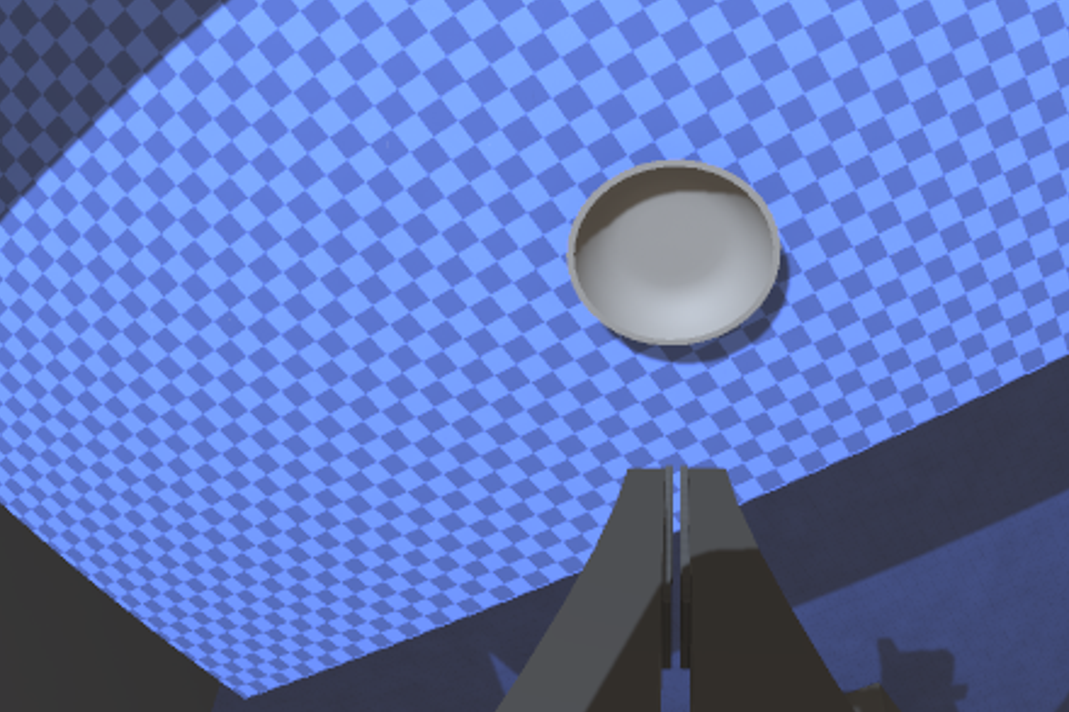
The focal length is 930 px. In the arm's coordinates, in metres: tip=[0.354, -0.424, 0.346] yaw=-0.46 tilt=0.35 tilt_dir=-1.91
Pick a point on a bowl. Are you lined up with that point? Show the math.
Bowl: at (674, 251)
Where the gripper would land: (645, 22)
Gap right in the picture ≈ 0.010 m
Gap up in the picture ≈ -0.099 m
Picture right, in the arm's axes = (cos(yaw), sin(yaw)) = (cos(-0.46), sin(-0.46)) = (0.896, -0.444)
Picture up, in the arm's axes = (-sin(yaw), cos(yaw)) = (0.444, 0.896)
Move = gap right × picture right + gap up × picture up = 0.010 × (0.896, -0.444) + (-0.099) × (0.444, 0.896) = (-0.035, -0.093) m
Target = tip + move = (0.354, -0.424) + (-0.035, -0.093) = (0.319, -0.517) m
Length of the move = √((-0.035)² + (-0.093)²) = 0.099 m
Lined up (within 0.02 m)? 0.099 ≥ 0.02, so no
